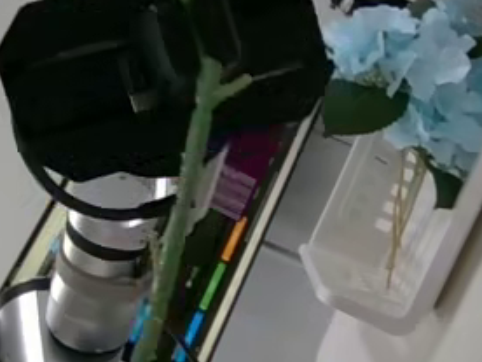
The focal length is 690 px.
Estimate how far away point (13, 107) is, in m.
0.239
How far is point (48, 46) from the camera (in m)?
0.236
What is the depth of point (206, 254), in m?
2.110
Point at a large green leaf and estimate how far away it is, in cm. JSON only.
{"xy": [343, 105], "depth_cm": 68.0}
